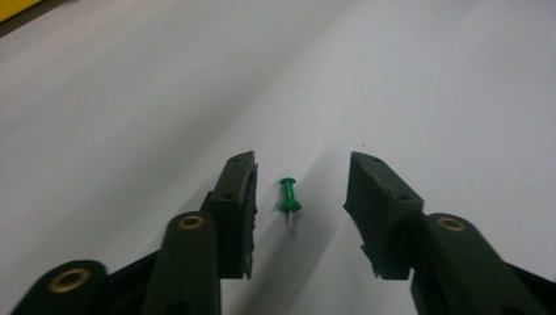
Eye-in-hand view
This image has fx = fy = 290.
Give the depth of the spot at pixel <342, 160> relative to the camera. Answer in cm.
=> The camera is 13.5 cm from the spot at pixel <342, 160>.
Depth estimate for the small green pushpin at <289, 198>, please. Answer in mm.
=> Maybe 120 mm.
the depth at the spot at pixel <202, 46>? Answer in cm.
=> 15.8 cm or so.
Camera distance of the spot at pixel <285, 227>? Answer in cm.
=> About 11.9 cm.
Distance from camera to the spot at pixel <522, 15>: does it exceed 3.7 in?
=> yes
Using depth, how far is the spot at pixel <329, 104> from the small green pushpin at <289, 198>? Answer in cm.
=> 5.8 cm or so.
